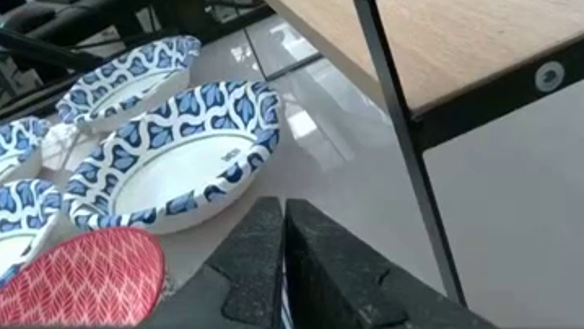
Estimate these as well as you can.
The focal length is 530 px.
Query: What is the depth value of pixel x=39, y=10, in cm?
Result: Approx. 104.0 centimeters.
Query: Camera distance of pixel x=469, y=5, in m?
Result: Approx. 0.160 meters.
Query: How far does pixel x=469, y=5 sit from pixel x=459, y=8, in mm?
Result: Approx. 3 millimeters.
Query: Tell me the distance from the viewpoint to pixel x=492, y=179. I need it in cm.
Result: Approx. 32.1 centimeters.
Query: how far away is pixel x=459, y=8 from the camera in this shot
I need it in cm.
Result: Approx. 16.0 centimeters.
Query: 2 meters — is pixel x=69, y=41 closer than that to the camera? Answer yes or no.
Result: Yes.
